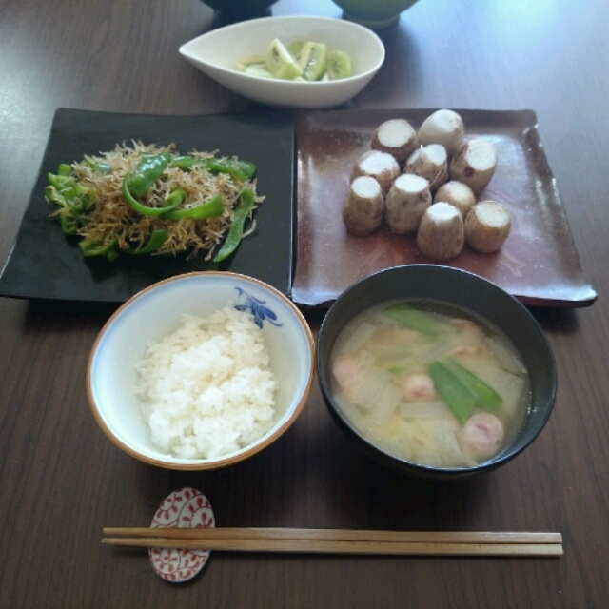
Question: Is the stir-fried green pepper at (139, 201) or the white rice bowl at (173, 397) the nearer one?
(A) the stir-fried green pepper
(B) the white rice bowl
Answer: B

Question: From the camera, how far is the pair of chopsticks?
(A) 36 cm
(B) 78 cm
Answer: A

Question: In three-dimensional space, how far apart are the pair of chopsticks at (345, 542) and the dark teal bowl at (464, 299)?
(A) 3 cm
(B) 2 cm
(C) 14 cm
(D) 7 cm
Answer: C

